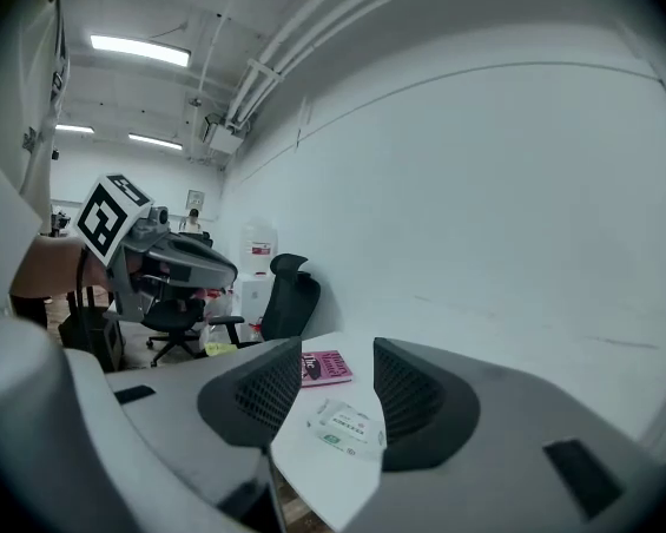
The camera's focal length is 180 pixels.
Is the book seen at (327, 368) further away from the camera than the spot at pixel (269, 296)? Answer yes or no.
No.

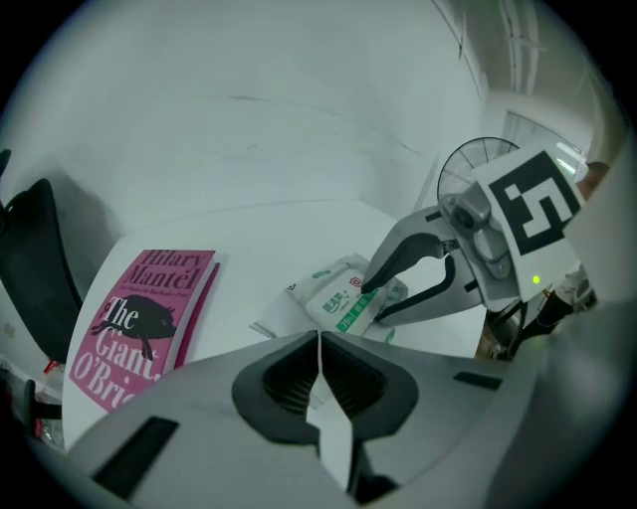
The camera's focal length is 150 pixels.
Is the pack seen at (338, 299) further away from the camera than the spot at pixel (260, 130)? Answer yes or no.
No.

